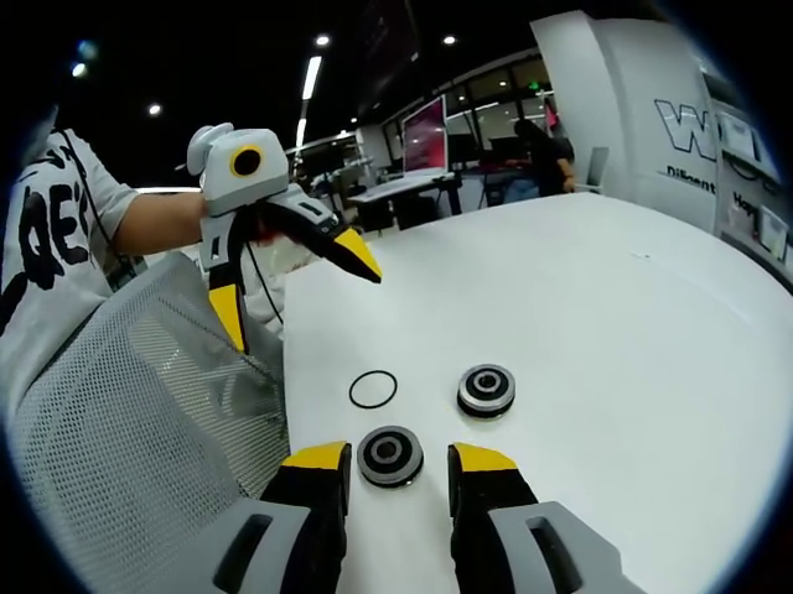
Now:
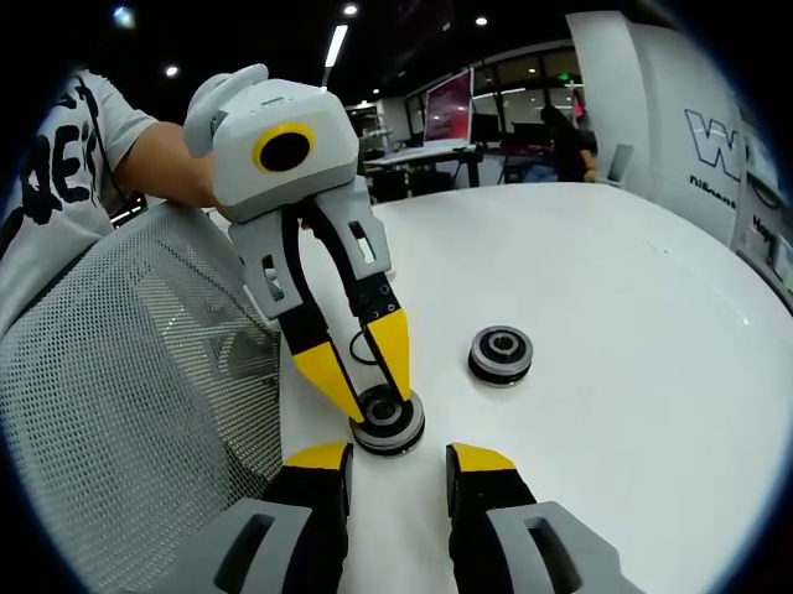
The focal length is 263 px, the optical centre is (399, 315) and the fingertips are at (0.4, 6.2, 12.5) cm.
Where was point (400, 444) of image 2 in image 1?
[402, 478]
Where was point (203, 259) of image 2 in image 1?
[200, 311]
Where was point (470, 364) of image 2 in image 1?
[458, 402]
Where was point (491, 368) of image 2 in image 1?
[477, 406]
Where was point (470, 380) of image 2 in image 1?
[459, 415]
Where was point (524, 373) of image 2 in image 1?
[509, 405]
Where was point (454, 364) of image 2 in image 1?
[444, 402]
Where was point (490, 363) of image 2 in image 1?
[476, 401]
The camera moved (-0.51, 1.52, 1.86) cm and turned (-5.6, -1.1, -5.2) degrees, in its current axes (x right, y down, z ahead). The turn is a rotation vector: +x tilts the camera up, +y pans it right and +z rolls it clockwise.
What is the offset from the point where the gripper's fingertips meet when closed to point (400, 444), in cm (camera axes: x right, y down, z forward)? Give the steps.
In image 1: (402, 478)
Lens distortion: too large to triangulate
Depth ≈ 12.4 cm
Right of the camera ≈ 0.0 cm
Down from the camera ≈ 6.7 cm
Offset = (right, down, depth) − fingertips = (0.0, 6.7, 12.4) − (0.4, 6.2, 12.5) = (-0.4, 0.5, -0.1) cm
Between the fingers? yes
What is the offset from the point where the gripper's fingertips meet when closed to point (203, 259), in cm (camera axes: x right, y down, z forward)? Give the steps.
In image 1: (200, 311)
Lens distortion: too large to triangulate
Depth ≈ 20.9 cm
Right of the camera ≈ -19.9 cm
Down from the camera ≈ -5.7 cm
Offset = (right, down, depth) − fingertips = (-19.9, -5.7, 20.9) − (0.4, 6.2, 12.5) = (-20.3, -11.9, 8.4) cm
Between the fingers? no
